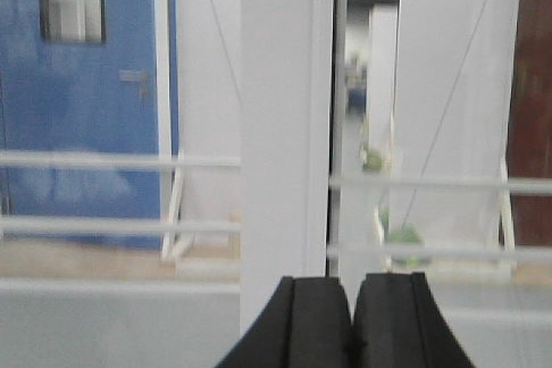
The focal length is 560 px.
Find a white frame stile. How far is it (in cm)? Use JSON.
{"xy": [285, 116], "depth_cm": 46.4}
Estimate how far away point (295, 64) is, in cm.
46.2
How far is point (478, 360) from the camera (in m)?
0.531
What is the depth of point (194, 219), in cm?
55.5
